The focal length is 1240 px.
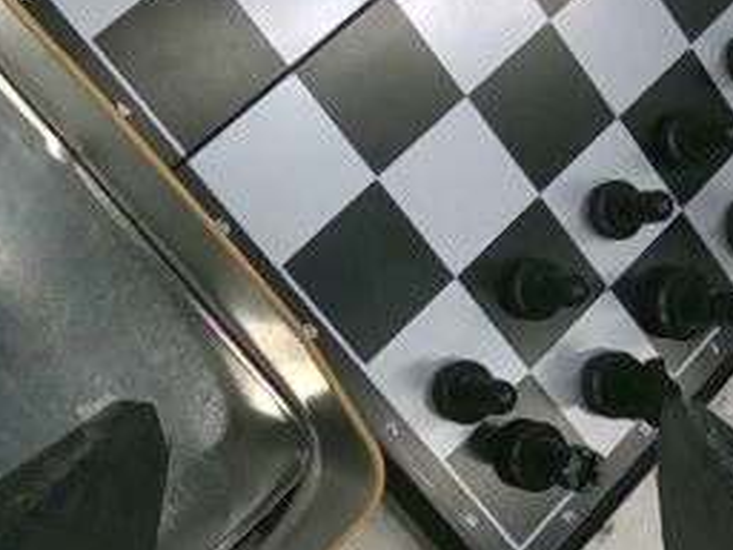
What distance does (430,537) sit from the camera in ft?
1.00

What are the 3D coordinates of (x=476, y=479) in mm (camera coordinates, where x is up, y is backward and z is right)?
(-51, -307, 28)

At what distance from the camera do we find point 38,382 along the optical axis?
0.28m

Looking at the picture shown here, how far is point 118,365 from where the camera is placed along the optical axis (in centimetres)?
28.7

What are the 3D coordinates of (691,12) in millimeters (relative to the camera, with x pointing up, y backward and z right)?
(71, -331, 89)

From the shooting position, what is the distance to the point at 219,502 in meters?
0.30

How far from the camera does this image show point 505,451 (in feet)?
1.00

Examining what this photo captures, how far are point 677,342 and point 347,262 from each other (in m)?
0.10

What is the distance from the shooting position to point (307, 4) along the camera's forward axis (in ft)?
0.95

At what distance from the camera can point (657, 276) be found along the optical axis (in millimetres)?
324

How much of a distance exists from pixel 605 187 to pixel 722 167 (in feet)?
0.14

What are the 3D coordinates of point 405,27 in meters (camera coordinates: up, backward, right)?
(0.060, -0.299, 0.010)

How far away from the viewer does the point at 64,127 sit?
0.900ft

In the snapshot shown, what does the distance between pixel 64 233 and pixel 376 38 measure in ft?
0.28

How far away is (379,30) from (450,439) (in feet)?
0.33

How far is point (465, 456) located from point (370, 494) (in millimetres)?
54

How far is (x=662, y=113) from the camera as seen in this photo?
0.33 meters
